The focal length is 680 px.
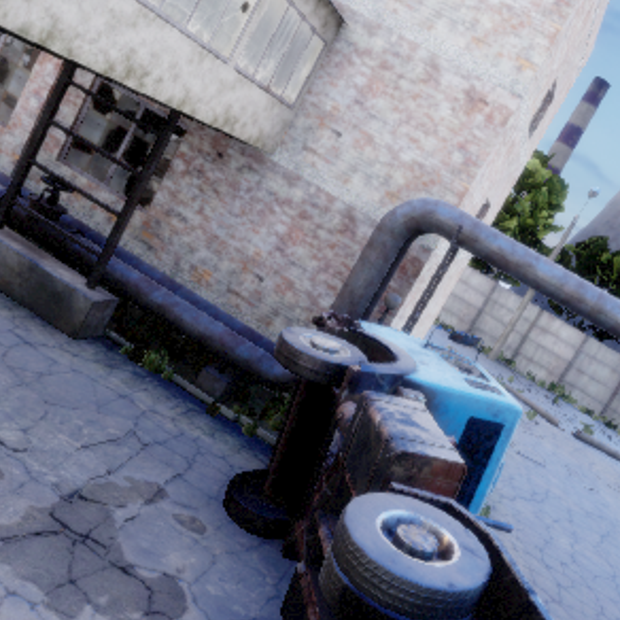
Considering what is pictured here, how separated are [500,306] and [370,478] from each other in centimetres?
3253

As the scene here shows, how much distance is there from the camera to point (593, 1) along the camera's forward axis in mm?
14854

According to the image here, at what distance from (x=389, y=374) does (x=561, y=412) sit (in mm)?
25942

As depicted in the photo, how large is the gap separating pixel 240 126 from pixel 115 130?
22.1 feet

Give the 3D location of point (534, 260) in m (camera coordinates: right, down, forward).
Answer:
(3.84, -0.85, 11.17)

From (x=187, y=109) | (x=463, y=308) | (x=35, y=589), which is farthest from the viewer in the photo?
(x=463, y=308)

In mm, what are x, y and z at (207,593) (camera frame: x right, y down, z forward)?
(-1139, 3278, 8020)

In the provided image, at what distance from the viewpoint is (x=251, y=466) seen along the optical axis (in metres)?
11.5

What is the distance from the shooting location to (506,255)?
1127cm

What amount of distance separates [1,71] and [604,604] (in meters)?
28.6

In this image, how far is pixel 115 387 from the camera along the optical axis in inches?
462

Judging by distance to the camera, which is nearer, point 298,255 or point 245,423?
point 245,423

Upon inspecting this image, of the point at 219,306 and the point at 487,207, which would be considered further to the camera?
the point at 487,207

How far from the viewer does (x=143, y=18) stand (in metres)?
9.02

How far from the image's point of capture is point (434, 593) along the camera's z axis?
189 inches

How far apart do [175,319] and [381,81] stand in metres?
6.36

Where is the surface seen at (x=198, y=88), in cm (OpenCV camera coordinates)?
(-168, -348, 1095)

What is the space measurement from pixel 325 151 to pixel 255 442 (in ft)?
20.4

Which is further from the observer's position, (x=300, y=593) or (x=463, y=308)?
(x=463, y=308)

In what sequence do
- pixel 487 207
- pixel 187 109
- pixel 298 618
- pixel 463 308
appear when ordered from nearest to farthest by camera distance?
pixel 298 618, pixel 187 109, pixel 487 207, pixel 463 308

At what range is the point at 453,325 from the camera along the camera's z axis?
126ft

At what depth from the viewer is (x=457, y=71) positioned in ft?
44.2

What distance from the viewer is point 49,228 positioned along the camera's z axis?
45.9 ft
